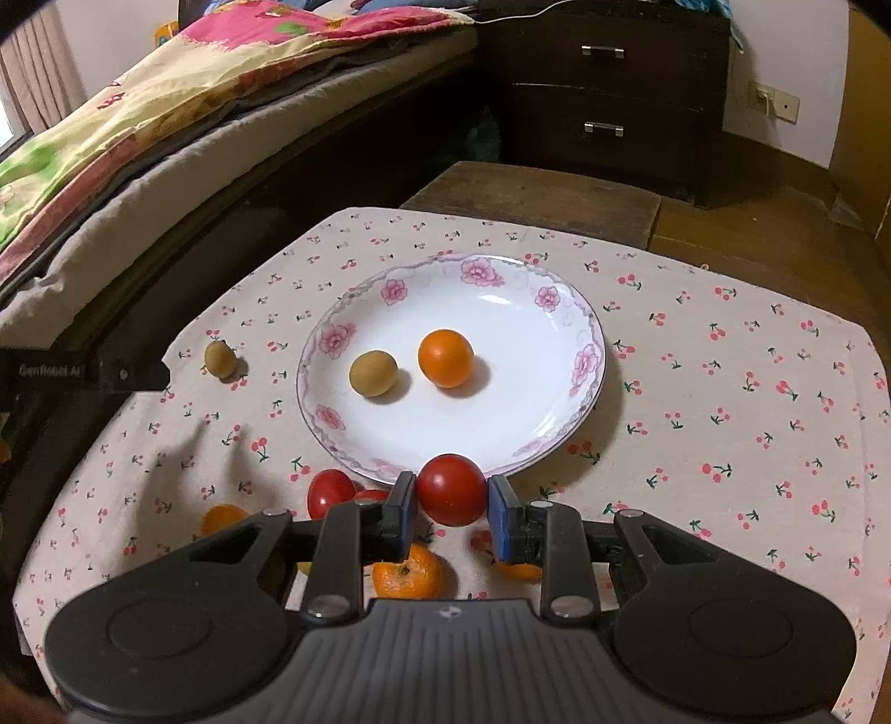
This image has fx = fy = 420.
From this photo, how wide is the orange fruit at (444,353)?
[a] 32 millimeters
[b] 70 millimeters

a

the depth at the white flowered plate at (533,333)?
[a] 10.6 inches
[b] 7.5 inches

a

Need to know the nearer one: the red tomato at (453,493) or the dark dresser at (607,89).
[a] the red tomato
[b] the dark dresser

a

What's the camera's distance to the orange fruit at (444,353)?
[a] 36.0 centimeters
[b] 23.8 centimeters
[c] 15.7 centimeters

b

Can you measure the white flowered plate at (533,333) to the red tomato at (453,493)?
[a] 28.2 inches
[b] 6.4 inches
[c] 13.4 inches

b

